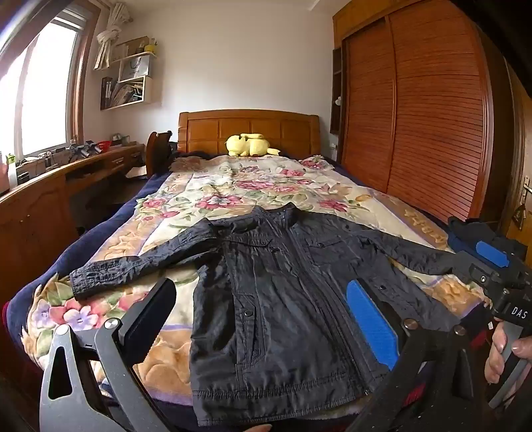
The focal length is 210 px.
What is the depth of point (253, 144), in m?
1.593
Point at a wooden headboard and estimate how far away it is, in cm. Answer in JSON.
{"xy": [291, 132], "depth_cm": 180.0}
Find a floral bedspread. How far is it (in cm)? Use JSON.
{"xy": [224, 186], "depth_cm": 106.4}
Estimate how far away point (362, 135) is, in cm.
129.9
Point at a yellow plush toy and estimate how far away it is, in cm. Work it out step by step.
Position in the image: (248, 144)
Edge pixels: (226, 145), (269, 144)
Size in pixels = √((269 - 226)² + (145 - 144)²) = 43 px
Real size ≈ 35.5 cm
Distance from the camera = focal length · real size / size in pixels = 210 · 35.5 / 43 = 173.4 cm
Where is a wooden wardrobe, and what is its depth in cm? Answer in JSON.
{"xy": [427, 137], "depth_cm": 70.6}
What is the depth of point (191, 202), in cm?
86.0
